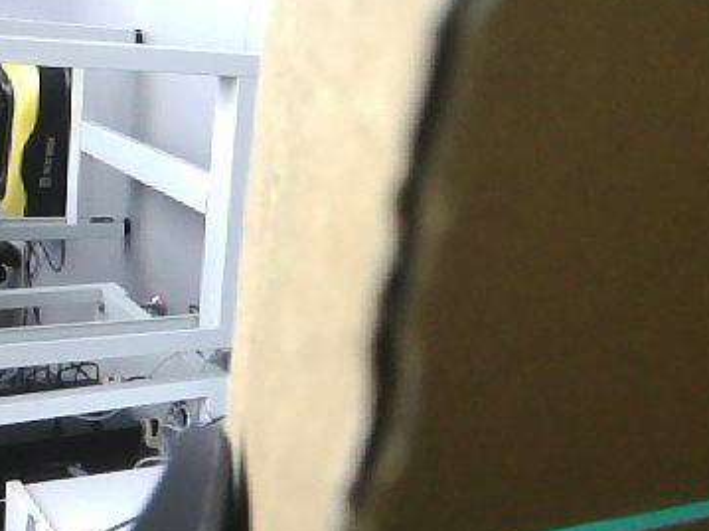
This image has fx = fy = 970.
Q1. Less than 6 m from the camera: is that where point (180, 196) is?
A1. Yes

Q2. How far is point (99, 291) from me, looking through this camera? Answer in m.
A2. Point (99, 291) sits about 2.813 m away.

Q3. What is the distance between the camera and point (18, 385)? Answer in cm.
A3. Roughly 217.3 cm.

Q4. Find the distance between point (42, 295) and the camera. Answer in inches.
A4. Looks like 109.3 in.

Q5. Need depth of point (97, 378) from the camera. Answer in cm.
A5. I'd estimate 228.7 cm.

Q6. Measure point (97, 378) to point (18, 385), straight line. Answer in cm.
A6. Around 19.2 cm, point to point.

